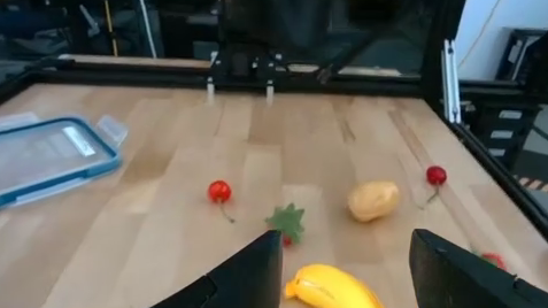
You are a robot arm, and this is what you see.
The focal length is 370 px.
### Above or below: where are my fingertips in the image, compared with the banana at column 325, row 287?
The fingertips appear above the banana at column 325, row 287 in the image.

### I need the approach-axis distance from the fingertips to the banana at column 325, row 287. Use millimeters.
Something like 143 millimeters.

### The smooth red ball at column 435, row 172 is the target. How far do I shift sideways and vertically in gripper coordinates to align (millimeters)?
It's 149 millimeters right and 90 millimeters down.

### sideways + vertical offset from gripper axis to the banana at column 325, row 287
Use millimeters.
You'd move 3 millimeters right and 115 millimeters down.

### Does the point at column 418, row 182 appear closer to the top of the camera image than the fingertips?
Yes.

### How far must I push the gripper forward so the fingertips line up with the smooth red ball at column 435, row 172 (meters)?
About 0.348 meters.

